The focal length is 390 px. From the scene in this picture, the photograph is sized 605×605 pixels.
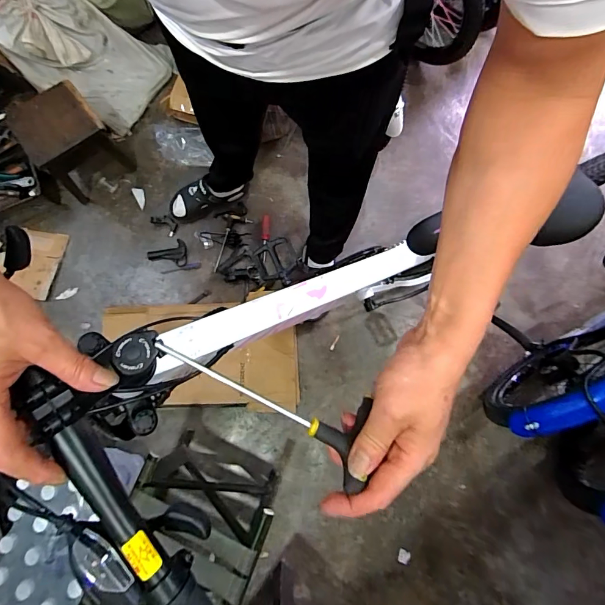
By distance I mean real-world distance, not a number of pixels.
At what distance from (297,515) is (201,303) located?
0.649 meters

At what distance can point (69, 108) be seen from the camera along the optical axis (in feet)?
3.333

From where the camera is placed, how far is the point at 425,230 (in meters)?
0.520

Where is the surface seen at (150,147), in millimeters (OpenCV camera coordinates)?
(-556, -576, 1322)

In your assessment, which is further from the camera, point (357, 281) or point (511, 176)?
point (357, 281)

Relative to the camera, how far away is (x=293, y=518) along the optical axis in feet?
3.800

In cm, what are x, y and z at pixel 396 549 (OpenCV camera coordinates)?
(24.7, 63.3, 116.9)

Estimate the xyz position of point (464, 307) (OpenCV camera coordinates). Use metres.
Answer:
(0.130, 0.000, 0.322)

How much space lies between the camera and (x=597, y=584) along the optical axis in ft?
3.916

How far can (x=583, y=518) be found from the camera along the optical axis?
123.3 centimetres

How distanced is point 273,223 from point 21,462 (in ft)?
3.600

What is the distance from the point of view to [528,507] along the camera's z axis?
1166 mm

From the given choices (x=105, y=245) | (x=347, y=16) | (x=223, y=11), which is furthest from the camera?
(x=105, y=245)

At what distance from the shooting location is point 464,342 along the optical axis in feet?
1.052

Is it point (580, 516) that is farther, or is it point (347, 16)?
point (580, 516)

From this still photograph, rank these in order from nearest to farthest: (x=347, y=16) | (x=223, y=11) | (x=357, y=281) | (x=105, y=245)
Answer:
1. (x=223, y=11)
2. (x=347, y=16)
3. (x=357, y=281)
4. (x=105, y=245)

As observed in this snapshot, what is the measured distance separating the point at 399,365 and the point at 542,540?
120.9 cm

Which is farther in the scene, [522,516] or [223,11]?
[522,516]

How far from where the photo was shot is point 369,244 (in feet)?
4.367

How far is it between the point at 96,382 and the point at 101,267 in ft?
3.529

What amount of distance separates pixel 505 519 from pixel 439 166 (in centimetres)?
106.8

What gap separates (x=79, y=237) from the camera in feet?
4.171

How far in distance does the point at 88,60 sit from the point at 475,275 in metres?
1.535
